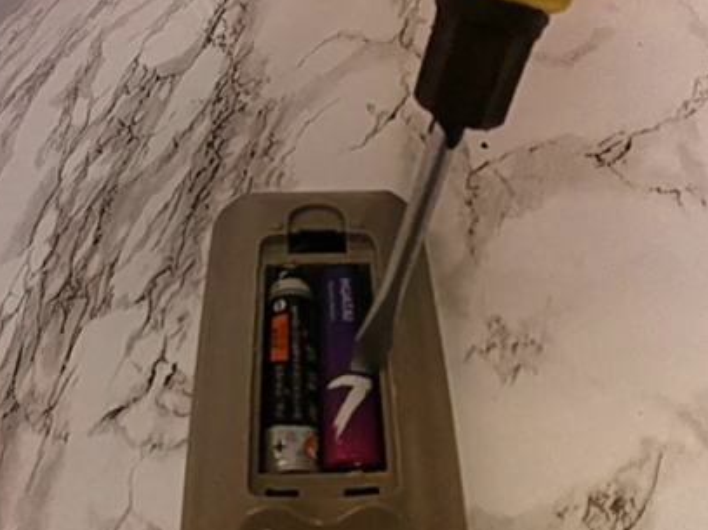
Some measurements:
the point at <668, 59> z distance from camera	15.0 cm
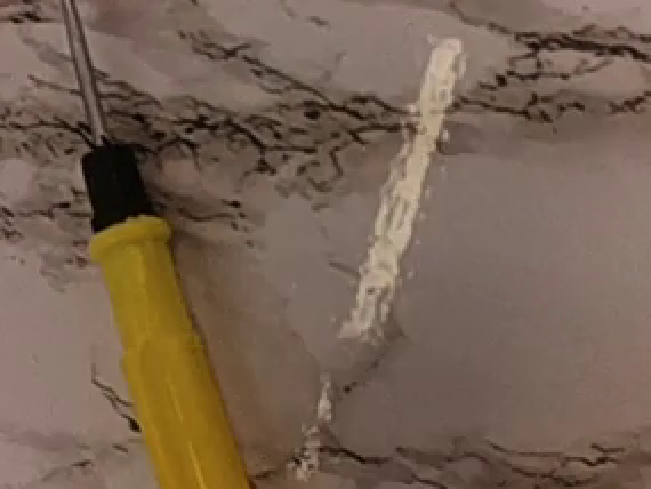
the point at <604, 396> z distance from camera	16.5 cm
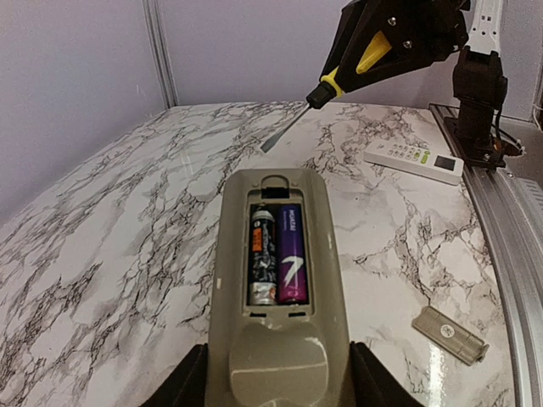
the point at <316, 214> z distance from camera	11.8 cm
